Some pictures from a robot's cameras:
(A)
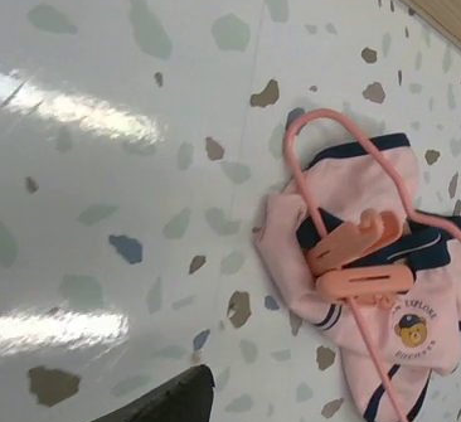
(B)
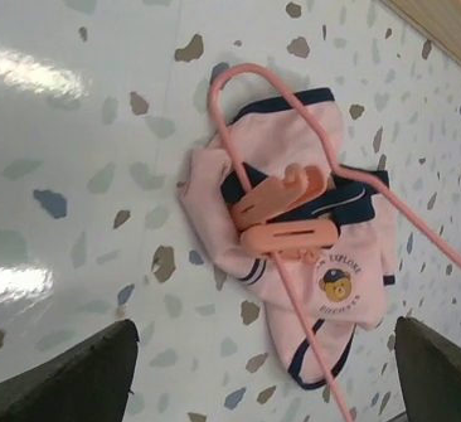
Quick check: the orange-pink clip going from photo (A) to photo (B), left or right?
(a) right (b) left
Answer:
(b)
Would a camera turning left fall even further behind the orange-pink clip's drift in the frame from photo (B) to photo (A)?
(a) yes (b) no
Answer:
(a)
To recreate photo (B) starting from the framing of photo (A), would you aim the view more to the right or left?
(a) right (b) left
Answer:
(a)
